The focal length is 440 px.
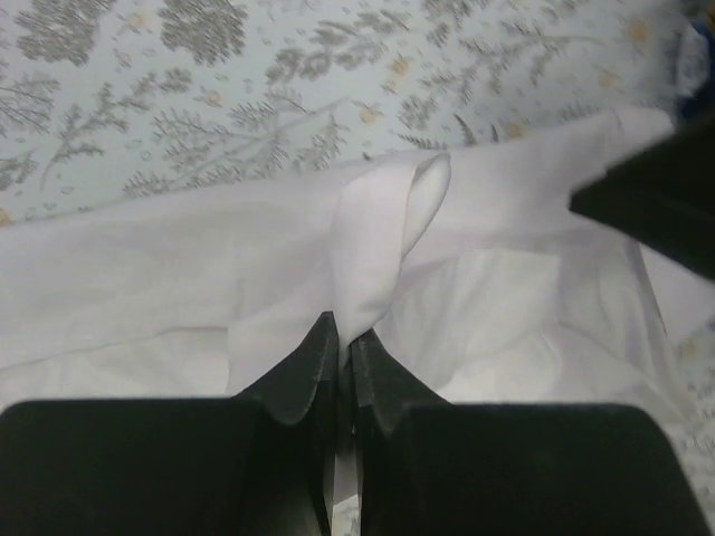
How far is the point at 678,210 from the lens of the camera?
0.584 ft

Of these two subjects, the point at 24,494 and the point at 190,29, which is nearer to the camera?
the point at 24,494

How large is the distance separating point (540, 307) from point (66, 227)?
34.0cm

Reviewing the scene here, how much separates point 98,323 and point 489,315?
0.911 feet

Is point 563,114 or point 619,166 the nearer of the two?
point 619,166

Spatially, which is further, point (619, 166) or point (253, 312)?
point (253, 312)

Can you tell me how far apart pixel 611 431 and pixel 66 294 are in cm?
34.7

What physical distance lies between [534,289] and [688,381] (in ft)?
0.497

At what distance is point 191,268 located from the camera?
12.12 inches

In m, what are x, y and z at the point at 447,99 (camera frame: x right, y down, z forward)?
(0.070, -0.123, 0.311)

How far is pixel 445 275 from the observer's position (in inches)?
12.20

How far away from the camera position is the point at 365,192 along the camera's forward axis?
153 mm

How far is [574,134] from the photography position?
0.311m

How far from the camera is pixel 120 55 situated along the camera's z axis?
11.64 inches

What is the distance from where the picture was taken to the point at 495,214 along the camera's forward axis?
1.018ft

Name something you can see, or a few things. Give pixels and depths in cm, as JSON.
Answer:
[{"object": "white shirt", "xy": [373, 240], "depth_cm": 14.3}]

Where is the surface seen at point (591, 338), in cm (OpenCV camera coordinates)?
(17.9, 4.9, 32.1)

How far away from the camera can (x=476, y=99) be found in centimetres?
31.2
